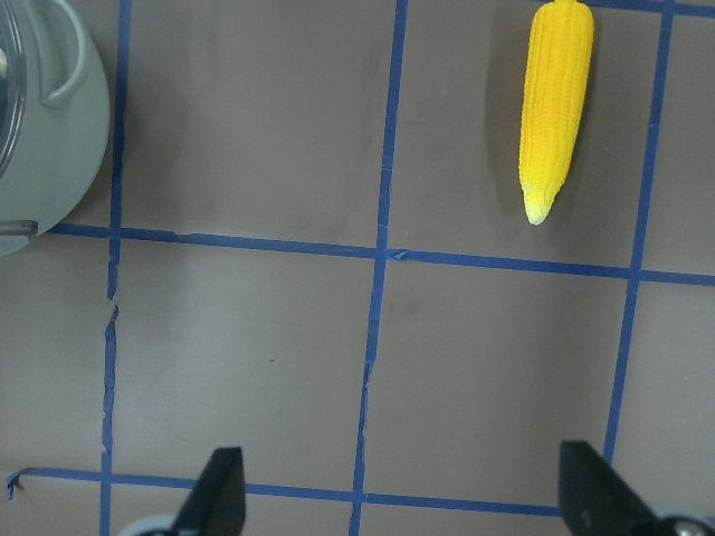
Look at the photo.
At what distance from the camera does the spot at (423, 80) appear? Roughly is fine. 18 in
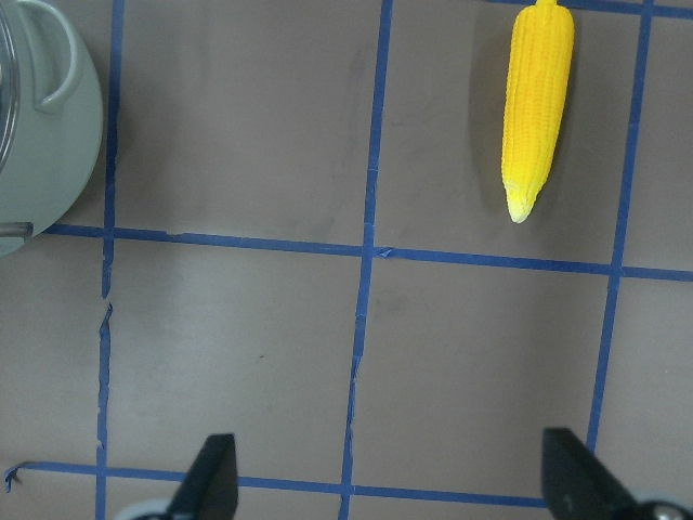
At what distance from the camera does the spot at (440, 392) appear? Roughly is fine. 19 in
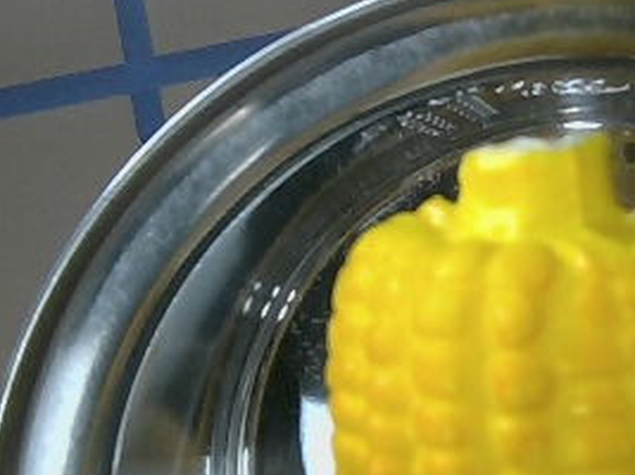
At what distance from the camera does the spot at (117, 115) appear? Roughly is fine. 14 in
